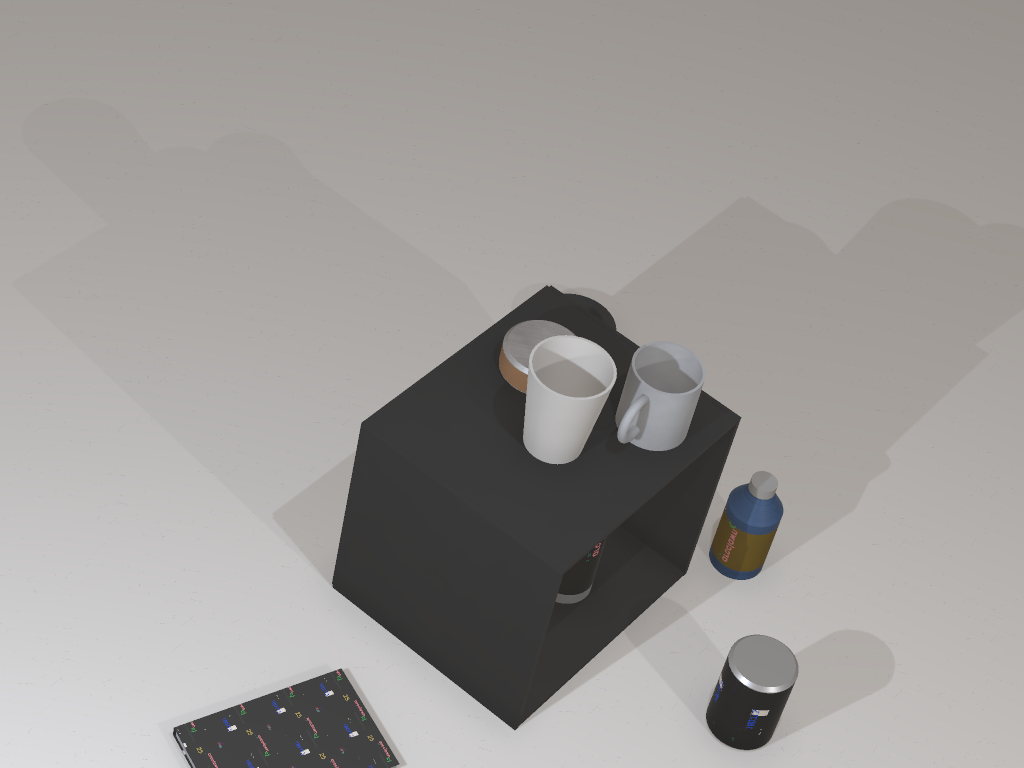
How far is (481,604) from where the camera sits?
7.804ft

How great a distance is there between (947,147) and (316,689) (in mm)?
1312

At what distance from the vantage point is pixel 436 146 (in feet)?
10.07

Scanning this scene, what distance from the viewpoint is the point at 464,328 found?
2.85 metres

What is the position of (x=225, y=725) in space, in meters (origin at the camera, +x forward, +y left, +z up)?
(2.379, 0.288, -0.343)

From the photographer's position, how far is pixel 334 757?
93.51 inches

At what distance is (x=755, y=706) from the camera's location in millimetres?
2425

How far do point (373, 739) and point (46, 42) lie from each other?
1.15 meters

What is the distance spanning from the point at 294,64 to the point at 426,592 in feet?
3.19

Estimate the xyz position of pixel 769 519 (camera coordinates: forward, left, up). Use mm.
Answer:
(2583, -281, -148)

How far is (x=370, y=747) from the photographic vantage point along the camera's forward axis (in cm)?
239.1

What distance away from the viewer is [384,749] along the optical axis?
2392 millimetres

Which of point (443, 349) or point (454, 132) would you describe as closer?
point (443, 349)

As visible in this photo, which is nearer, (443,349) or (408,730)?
(408,730)

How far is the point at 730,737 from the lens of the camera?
8.102ft

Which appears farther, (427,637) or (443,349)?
(443,349)

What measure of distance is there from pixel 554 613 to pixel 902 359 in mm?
645

